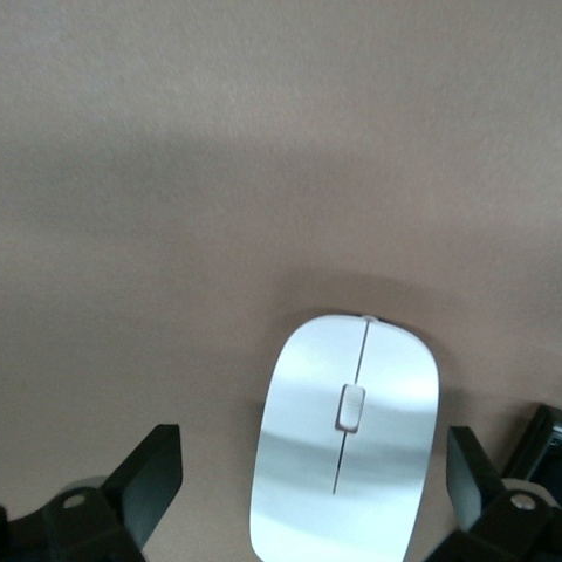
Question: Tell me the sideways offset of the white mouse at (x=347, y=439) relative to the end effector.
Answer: Right 1.2 cm.

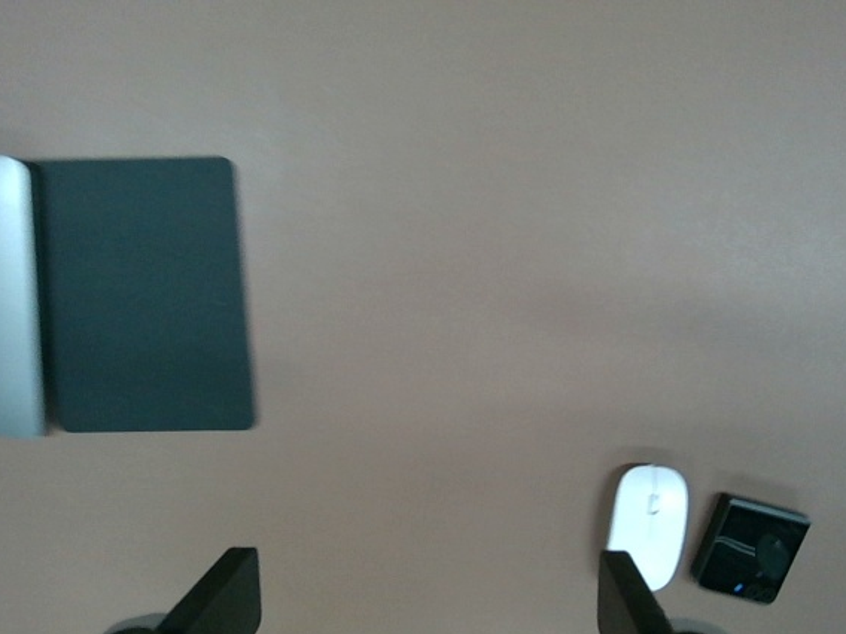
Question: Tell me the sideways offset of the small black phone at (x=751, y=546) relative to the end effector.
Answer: Right 24.9 cm.

